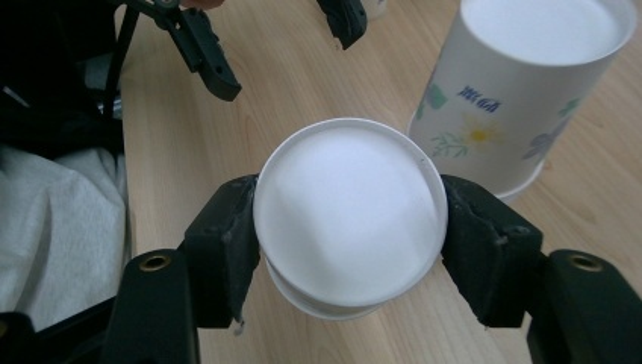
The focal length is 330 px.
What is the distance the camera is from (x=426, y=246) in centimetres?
8.6

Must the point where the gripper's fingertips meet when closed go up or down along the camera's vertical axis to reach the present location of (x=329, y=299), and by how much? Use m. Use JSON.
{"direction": "down", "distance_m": 0.023}

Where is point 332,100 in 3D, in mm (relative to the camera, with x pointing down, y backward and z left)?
(-80, -327, -12)

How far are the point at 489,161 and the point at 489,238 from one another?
0.09 m

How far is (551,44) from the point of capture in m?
0.11

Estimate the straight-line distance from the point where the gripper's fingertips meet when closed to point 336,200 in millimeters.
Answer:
22

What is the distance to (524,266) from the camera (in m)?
0.07

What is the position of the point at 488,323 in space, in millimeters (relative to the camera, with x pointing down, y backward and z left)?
(33, -75, -39)

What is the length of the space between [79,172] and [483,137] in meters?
0.35

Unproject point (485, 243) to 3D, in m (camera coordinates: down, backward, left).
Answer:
(0.014, -0.073, -0.037)

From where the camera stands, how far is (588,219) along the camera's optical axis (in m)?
0.25

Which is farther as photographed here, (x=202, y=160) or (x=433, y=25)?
(x=433, y=25)

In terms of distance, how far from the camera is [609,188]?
25.9cm

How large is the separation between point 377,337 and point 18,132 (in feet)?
1.17

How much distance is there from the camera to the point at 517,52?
108 millimetres

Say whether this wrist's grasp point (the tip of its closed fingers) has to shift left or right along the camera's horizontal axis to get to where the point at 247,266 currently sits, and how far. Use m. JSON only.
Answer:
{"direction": "left", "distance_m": 0.027}

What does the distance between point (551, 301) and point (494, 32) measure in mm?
91

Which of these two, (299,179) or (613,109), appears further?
(613,109)

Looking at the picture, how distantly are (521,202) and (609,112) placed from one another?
12.5cm

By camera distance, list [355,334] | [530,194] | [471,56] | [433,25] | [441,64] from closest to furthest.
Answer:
[471,56], [441,64], [355,334], [530,194], [433,25]

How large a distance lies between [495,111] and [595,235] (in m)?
0.20

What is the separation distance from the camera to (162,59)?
381 millimetres

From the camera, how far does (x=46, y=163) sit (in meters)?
0.30

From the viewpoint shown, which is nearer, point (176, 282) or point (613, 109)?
point (176, 282)

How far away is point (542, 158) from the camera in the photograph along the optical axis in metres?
0.15

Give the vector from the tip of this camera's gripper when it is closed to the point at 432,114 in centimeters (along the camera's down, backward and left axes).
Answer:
(-3.7, -3.8, -4.2)

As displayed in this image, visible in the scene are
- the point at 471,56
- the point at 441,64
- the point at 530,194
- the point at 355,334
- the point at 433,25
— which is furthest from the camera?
the point at 433,25
